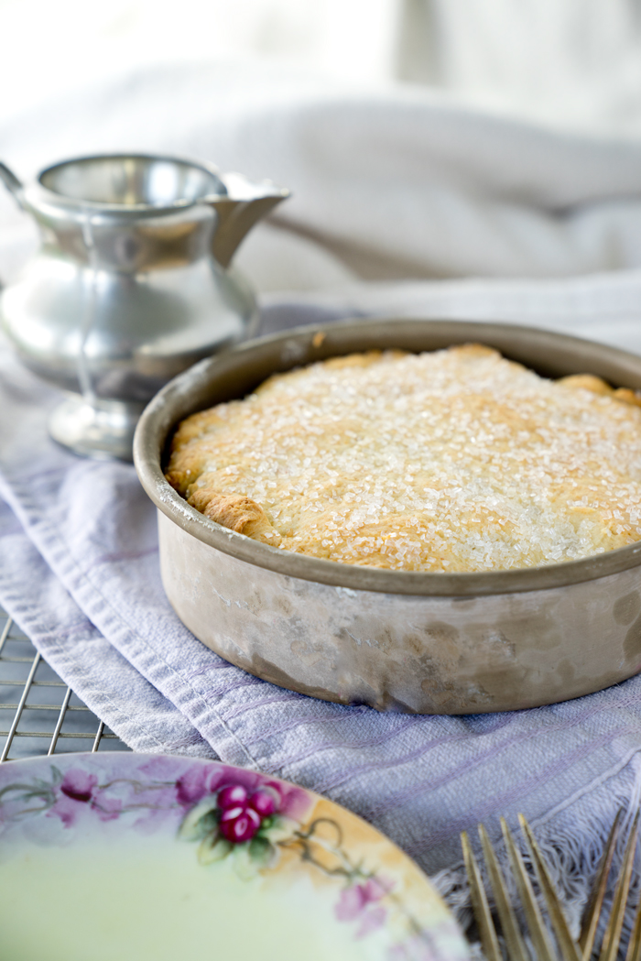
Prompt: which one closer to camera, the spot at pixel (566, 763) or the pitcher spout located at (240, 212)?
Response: the spot at pixel (566, 763)

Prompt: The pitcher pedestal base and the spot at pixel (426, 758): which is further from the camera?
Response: the pitcher pedestal base

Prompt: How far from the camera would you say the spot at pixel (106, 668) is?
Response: about 53cm

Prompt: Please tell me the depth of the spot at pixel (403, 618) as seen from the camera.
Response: about 47cm

